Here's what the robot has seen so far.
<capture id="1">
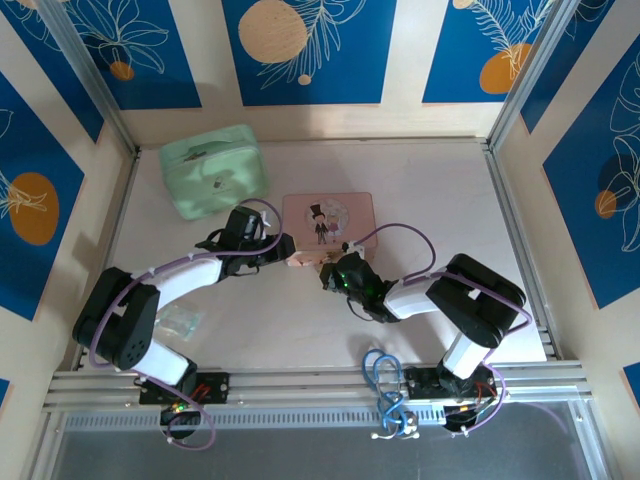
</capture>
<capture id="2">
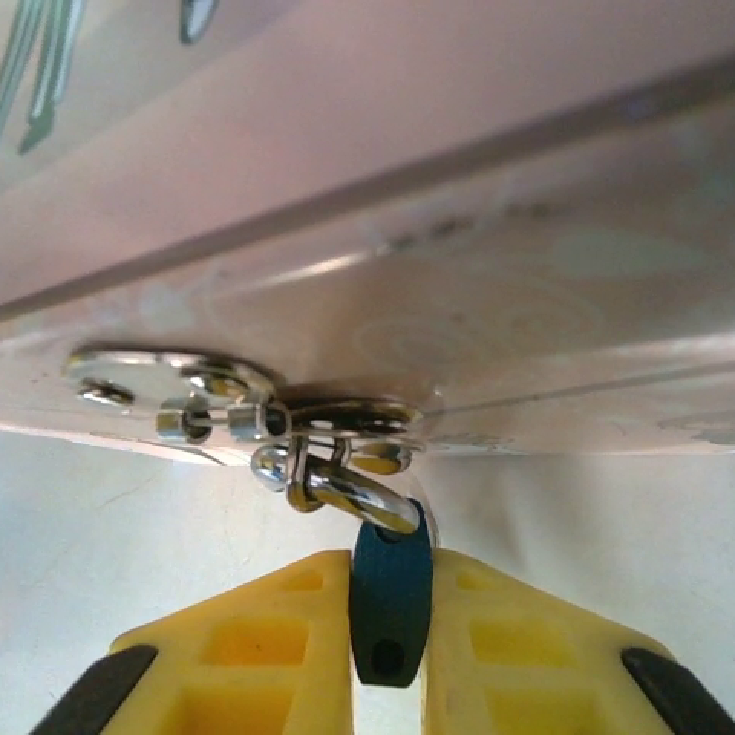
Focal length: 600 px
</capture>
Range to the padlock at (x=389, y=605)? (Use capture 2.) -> around 7.7 centimeters
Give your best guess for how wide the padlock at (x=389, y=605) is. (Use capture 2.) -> around 1.1 centimeters
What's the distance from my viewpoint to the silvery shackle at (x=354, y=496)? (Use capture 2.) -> around 7.7 centimeters
